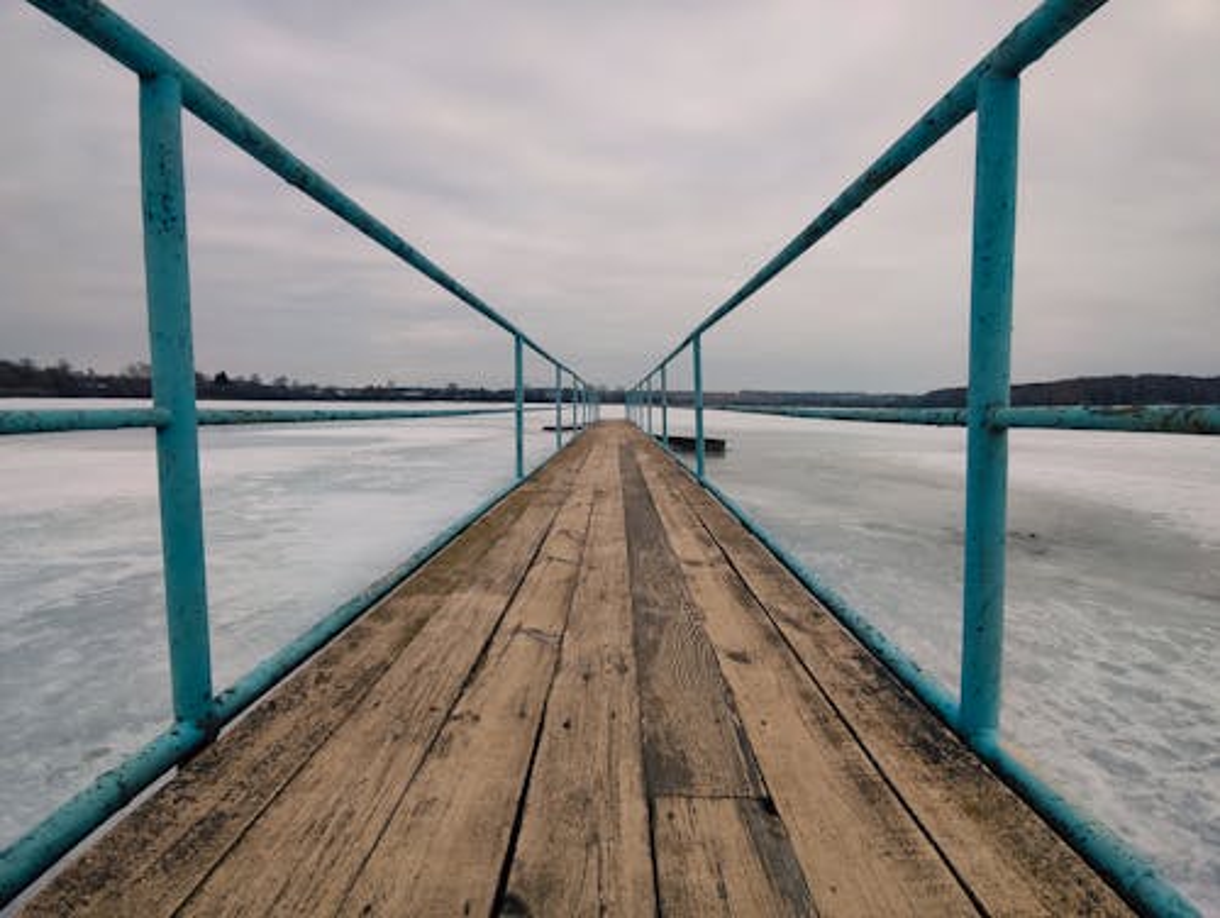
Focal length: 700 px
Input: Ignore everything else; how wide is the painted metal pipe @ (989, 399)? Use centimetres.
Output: 4.9 cm
